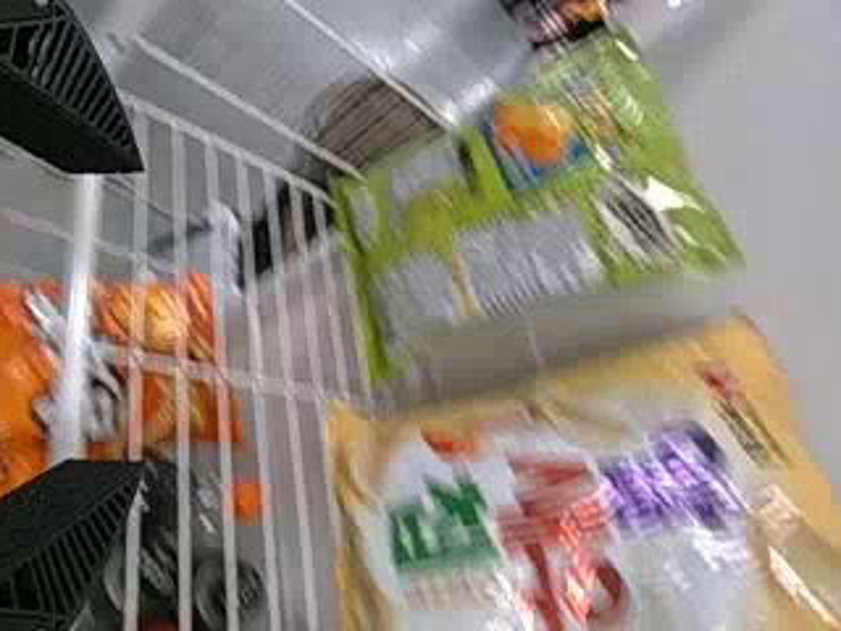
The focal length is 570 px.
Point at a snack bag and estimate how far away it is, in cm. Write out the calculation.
Pixel: (584, 503)
Opposite edges: (338, 480), (819, 473)
Apparent span = sqrt((819 - 338)^2 + (480 - 473)^2) = 481 px
Actual span ≈ 22.1 cm
Depth = focal length * actual span / apparent span = 570 * 22.1 / 481 = 26.2 cm
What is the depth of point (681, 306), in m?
0.326
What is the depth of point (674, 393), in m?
0.277
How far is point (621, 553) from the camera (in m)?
0.244
